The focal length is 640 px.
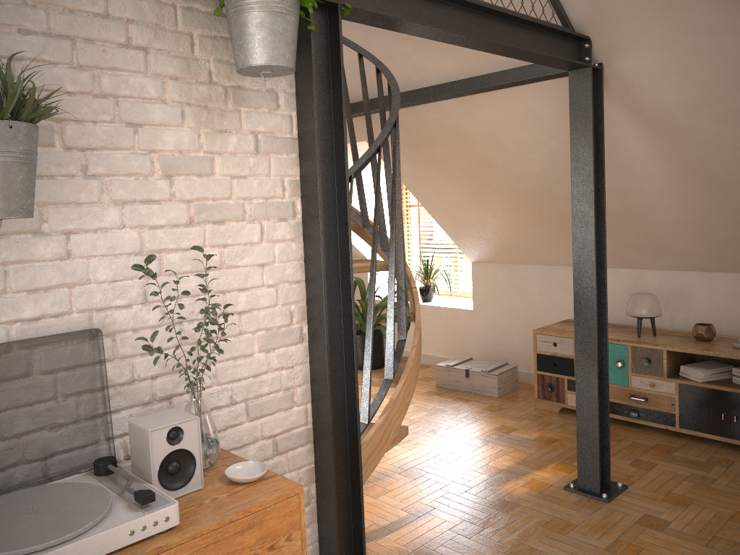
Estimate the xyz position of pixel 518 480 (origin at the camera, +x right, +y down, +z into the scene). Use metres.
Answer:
(0.88, 1.37, 3.81)

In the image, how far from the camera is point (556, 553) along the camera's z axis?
3.00 m

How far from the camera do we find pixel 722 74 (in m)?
3.21

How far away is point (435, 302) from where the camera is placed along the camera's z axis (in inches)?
267

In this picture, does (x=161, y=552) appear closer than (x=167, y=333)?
Yes

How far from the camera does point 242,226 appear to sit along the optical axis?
6.64 ft

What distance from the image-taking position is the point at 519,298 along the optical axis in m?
5.82

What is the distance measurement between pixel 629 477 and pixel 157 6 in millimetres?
3543

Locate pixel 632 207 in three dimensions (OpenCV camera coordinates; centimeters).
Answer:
(181, -29, 441)

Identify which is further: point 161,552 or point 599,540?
point 599,540

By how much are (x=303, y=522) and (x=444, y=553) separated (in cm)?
169

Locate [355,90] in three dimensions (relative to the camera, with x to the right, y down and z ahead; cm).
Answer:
(-10, -116, 466)

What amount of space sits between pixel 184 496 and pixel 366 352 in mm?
1208

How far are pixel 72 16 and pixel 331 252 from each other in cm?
105

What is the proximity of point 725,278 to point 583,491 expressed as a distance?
2023mm

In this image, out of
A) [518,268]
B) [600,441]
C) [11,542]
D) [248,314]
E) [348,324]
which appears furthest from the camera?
[518,268]

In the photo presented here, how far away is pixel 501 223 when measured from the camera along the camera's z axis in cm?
534

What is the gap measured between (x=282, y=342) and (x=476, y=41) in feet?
5.06

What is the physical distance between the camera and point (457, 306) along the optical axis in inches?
253

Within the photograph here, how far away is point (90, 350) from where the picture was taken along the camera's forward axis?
1690mm

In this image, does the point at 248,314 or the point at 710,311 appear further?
the point at 710,311

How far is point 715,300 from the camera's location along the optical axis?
464 centimetres

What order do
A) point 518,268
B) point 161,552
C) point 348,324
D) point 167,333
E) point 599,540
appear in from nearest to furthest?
1. point 161,552
2. point 167,333
3. point 348,324
4. point 599,540
5. point 518,268
